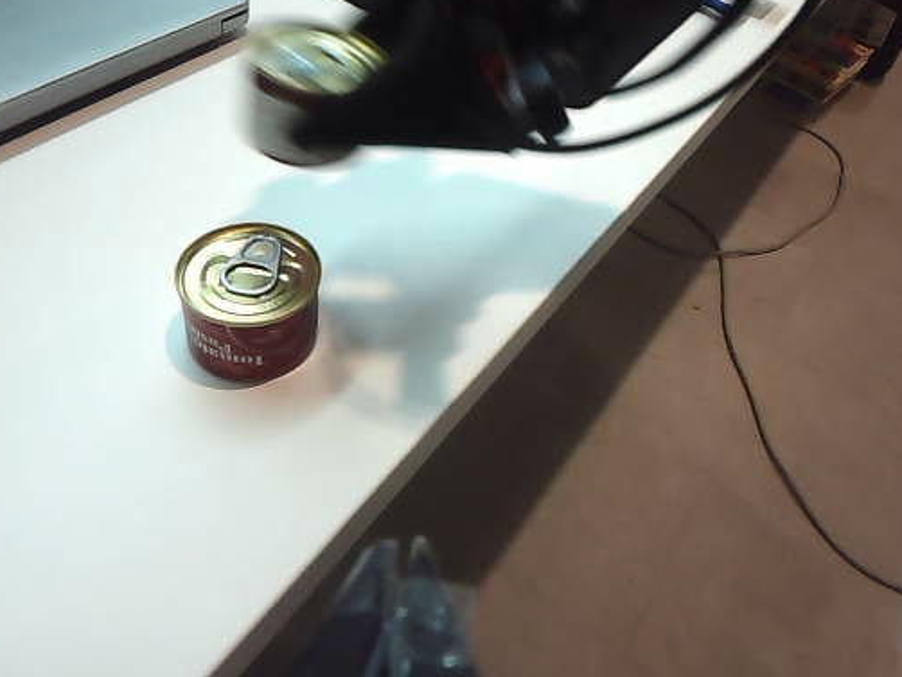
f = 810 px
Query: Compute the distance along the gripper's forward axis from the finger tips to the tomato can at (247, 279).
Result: 20.1 cm
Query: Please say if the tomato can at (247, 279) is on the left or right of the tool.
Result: left
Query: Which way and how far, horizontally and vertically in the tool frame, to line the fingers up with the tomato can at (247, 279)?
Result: left: 8.2 cm / down: 8.1 cm
